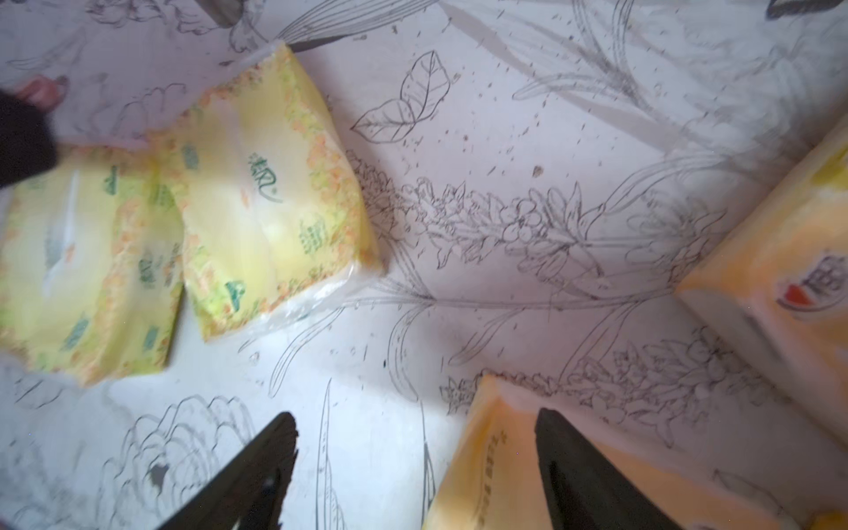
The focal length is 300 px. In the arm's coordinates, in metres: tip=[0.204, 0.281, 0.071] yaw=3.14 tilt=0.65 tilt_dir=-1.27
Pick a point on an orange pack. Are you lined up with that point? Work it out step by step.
Orange pack: pixel (496, 459)
Spot straight below the gripper: (444, 382)
Gap right in the picture ≈ 0.024 m
Gap up in the picture ≈ -0.015 m
Picture right, in the arm's axes = (cos(yaw), sin(yaw)) = (cos(3.14), sin(3.14)) = (-1.000, 0.002)
Picture up, in the arm's axes = (-sin(yaw), cos(yaw)) = (-0.002, -1.000)
Move = gap right · picture right + gap up · picture up = 0.024 · (-1.000, 0.002) + (-0.015) · (-0.002, -1.000) = (-0.024, 0.015) m
New position = tip + move = (0.204, 0.281) + (-0.024, 0.015) = (0.180, 0.296) m
Distance to move = √((-0.024)² + 0.015²) = 0.028 m
Lined up (within 0.02 m)? 0.028 ≥ 0.02, so no
